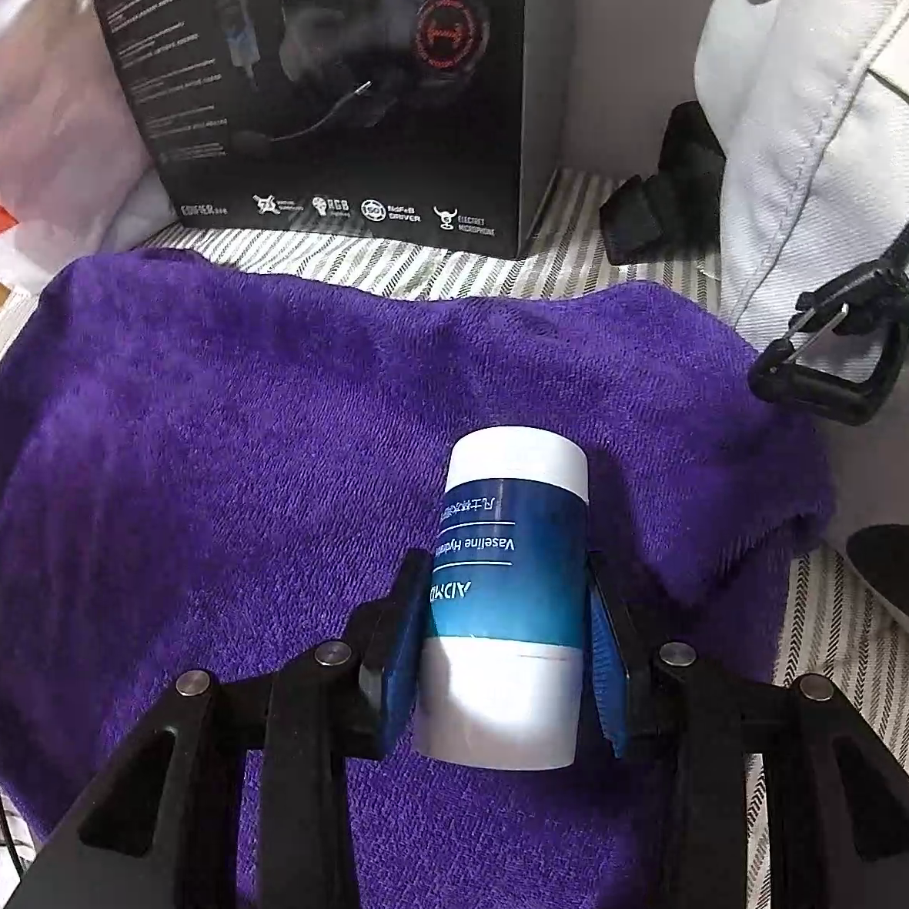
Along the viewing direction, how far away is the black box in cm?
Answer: 12.6 centimetres
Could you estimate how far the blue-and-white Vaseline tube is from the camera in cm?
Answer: 8.3 centimetres
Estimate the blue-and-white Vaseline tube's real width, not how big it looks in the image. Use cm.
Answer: 3.3 centimetres
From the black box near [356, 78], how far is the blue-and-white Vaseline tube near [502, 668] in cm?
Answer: 18.7 centimetres
